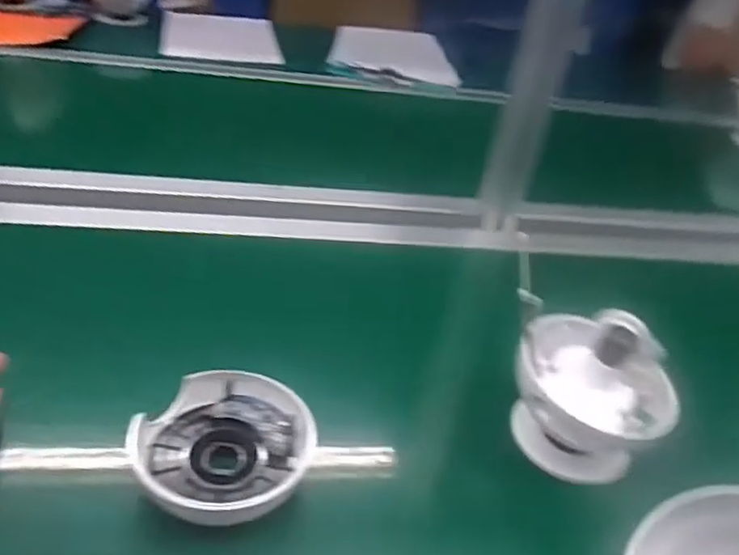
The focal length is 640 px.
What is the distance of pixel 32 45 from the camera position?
120.3 cm

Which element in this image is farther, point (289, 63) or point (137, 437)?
point (289, 63)

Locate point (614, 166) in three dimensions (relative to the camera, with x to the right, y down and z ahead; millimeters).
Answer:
(496, -225, 1300)

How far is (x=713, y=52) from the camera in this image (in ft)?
5.903

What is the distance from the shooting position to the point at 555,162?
1324 millimetres

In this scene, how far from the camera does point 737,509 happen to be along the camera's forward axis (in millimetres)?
351

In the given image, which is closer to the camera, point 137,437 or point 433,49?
point 137,437

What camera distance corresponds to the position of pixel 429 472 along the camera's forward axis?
999 mm

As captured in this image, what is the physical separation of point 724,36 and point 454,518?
5.066 feet

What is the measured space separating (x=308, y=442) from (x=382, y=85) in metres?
0.900

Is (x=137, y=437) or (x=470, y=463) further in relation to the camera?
(x=470, y=463)

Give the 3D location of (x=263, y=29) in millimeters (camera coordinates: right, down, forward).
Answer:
(-216, -508, 1319)

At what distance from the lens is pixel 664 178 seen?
127.5cm

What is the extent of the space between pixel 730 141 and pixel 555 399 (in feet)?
3.150

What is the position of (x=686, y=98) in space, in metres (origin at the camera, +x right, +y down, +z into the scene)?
(0.923, -0.521, 1.871)

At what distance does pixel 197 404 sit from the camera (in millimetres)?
470

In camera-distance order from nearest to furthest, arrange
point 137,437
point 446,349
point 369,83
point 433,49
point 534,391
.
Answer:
point 137,437
point 534,391
point 446,349
point 369,83
point 433,49

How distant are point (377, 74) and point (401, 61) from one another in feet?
0.343

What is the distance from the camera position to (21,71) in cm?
123.3

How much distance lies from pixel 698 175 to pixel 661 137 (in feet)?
0.329

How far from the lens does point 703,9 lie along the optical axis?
70.27 inches

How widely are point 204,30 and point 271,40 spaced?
0.130m

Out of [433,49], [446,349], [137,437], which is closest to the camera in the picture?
[137,437]
